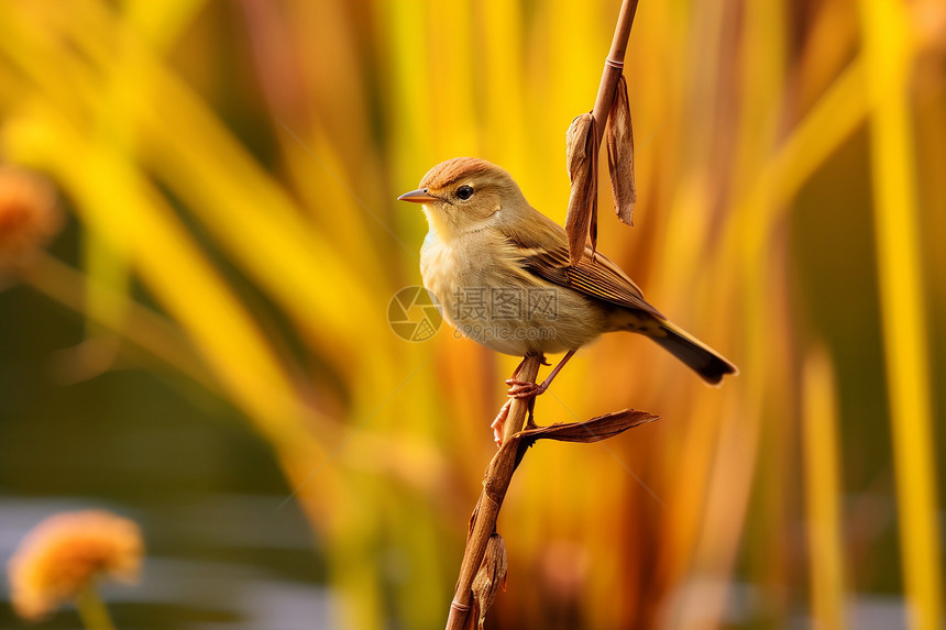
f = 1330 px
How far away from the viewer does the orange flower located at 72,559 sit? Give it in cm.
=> roughly 52.3 cm
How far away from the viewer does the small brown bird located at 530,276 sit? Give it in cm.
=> roughly 45.2 cm
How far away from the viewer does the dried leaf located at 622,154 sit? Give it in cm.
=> roughly 35.4 cm
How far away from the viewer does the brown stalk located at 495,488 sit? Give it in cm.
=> roughly 36.4 cm
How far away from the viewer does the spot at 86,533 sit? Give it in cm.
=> roughly 53.3 cm
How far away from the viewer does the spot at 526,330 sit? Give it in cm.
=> roughly 42.7 cm
